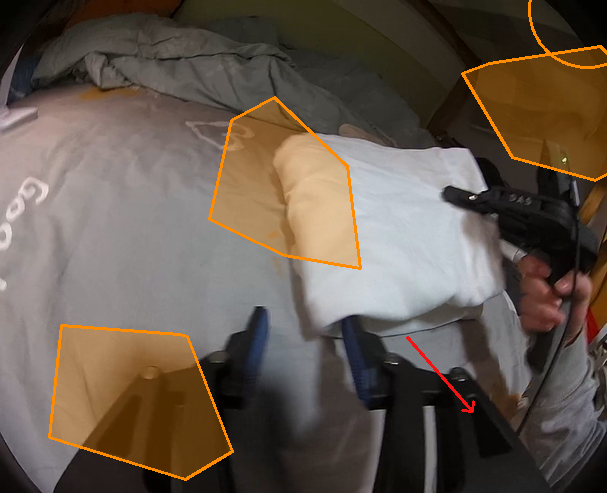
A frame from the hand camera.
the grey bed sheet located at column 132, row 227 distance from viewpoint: 12 centimetres
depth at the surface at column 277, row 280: 15 centimetres
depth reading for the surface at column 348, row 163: 20 centimetres
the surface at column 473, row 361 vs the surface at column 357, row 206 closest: The surface at column 357, row 206
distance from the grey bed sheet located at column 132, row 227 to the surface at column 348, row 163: 18 centimetres
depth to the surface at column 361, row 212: 15 centimetres
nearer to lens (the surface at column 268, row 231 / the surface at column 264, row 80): The surface at column 268, row 231
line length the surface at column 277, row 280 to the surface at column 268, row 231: 5 centimetres
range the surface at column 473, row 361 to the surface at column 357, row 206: 22 centimetres
